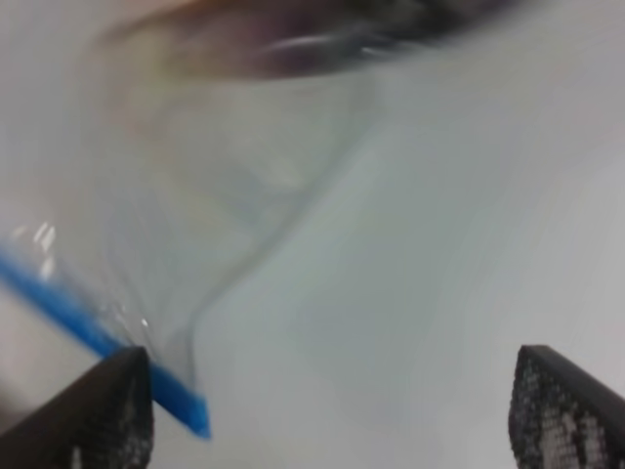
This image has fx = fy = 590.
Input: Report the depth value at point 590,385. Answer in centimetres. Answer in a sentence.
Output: Point 590,385 is at a depth of 9.8 centimetres.
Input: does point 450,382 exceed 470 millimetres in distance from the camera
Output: No.
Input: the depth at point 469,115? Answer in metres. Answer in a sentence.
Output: Point 469,115 has a depth from the camera of 0.236 metres.
